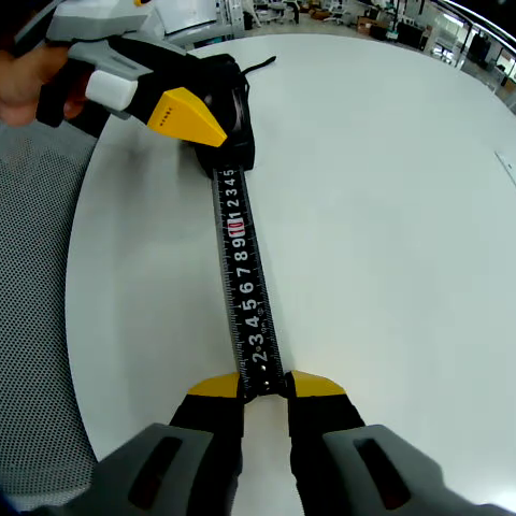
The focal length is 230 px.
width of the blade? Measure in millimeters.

22

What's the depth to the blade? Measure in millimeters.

126

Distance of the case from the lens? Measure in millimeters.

126

